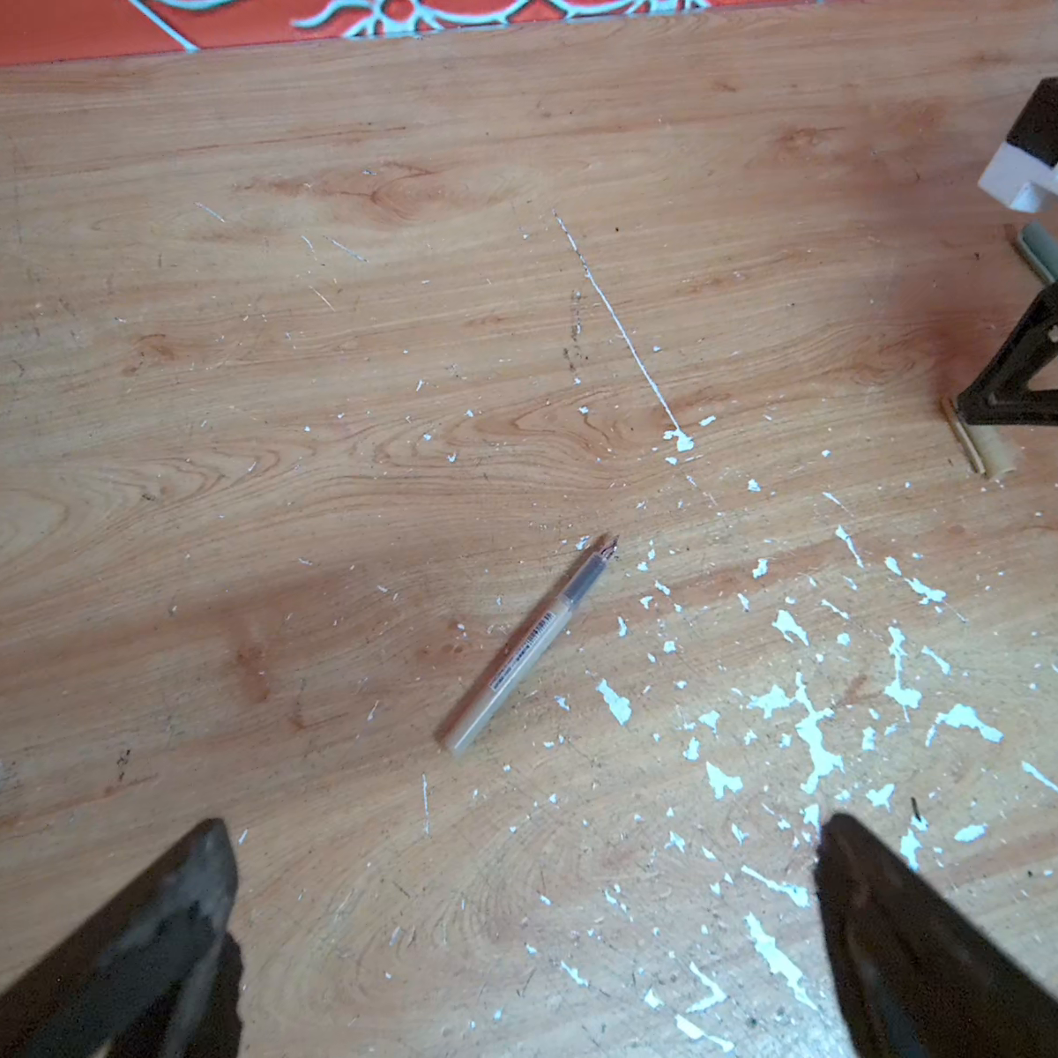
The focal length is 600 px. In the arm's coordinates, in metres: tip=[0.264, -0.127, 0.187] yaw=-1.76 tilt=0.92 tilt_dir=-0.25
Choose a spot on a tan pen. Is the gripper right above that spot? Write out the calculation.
Tan pen: at (545, 626)
Spot straight below the gripper: (484, 830)
Error right in the image ≈ 0.028 m
Error up in the image ≈ 0.080 m
Image right, in the arm's axes = (cos(yaw), sin(yaw)) = (cos(-1.76), sin(-1.76)) = (-0.188, -0.982)
Image up, in the arm's axes = (-sin(yaw), cos(yaw)) = (0.982, -0.188)
Move = error right · image right + error up · image up = 0.028 · (-0.188, -0.982) + 0.080 · (0.982, -0.188) = (0.073, -0.043) m
Goal = tip + move = (0.264, -0.127) + (0.073, -0.043) = (0.337, -0.170) m
Distance to move = √(0.073² + (-0.043)²) = 0.085 m
Lined up (within 0.02 m)? 0.085 ≥ 0.02, so no
